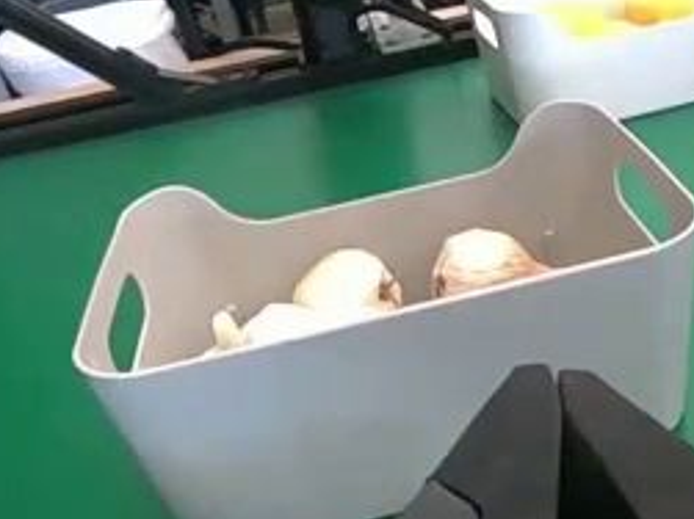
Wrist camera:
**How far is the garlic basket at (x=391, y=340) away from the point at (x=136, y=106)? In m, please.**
Approximately 0.532m

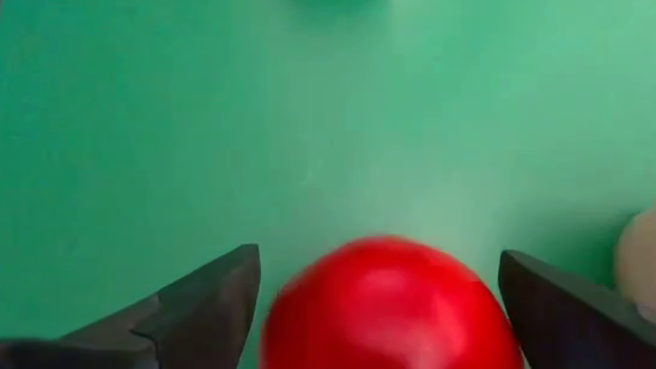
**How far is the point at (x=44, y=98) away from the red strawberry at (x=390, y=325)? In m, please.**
Approximately 0.167m

